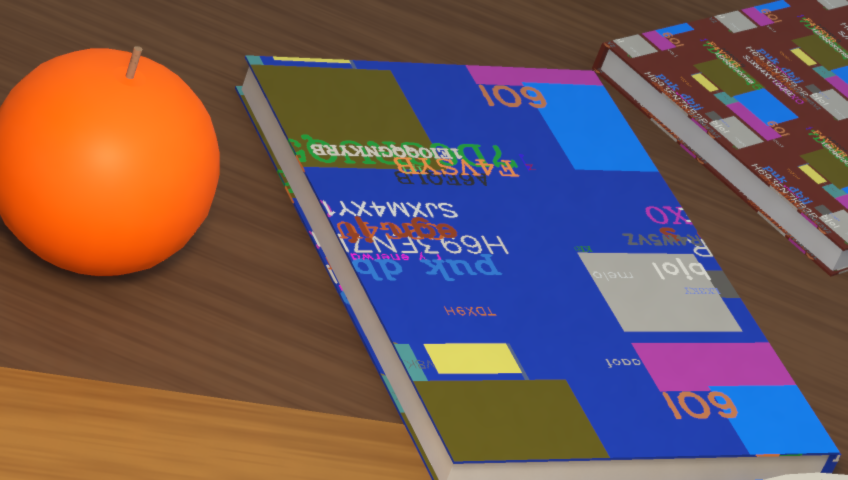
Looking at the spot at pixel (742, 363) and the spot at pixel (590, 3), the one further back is the spot at pixel (590, 3).
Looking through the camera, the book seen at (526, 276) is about 95 cm away.
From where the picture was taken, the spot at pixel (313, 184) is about 96 cm away.
